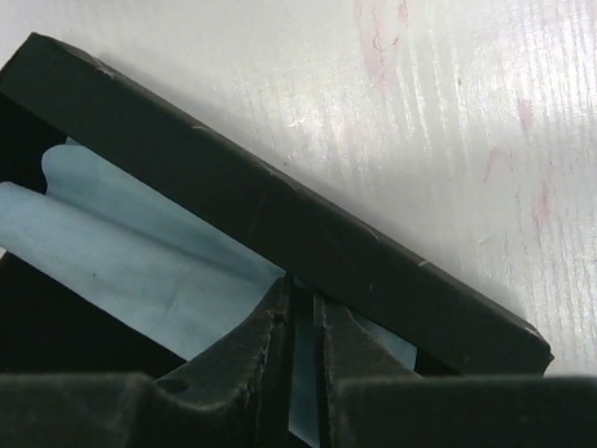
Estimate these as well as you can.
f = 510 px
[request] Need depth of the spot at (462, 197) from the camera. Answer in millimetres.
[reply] ~141 mm
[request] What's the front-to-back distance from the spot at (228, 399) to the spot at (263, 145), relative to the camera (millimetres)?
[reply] ~87 mm
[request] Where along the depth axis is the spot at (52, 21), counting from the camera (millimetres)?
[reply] ~172 mm
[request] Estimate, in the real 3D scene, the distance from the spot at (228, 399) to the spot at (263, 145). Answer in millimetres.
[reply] ~99 mm
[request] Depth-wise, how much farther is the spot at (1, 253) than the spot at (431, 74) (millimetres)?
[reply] ~49 mm
